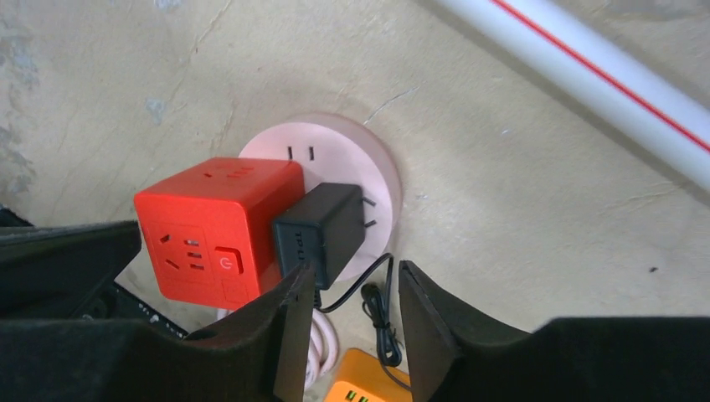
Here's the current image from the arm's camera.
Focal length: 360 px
Q1. How far must the arm move sideways so the gripper is aligned with the red cube socket at column 208, row 211, in metres?
A1. left: 0.063

Q2. how far sideways is the round pink socket at column 321, row 140 from the tool tip
I need it in metres.
A2. left: 0.019

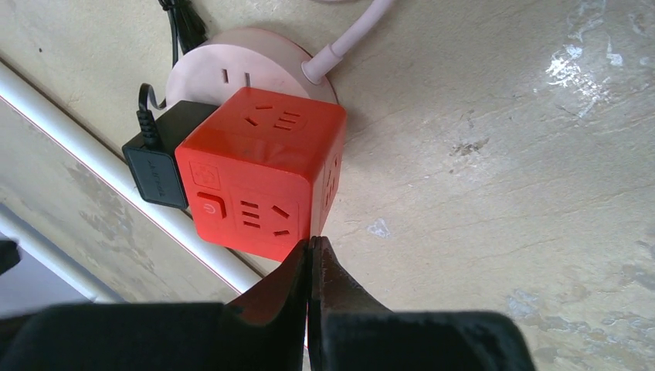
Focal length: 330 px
Q3. How far must the arm move sideways so the gripper is aligned with the black plug at column 148, row 151, in metres?
A3. left: 0.074

Q4. how far sideways is the red cube socket at column 258, row 158 from the tool tip
I need it in metres.
A4. left: 0.021

